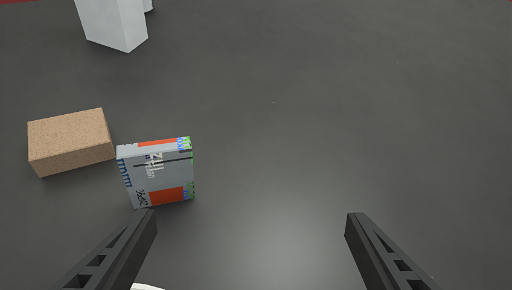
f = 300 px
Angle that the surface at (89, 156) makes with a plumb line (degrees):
0
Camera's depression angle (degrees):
48
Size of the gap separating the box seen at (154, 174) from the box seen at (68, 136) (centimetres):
4.1
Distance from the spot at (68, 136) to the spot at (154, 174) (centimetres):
8.5
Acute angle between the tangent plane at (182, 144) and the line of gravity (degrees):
90
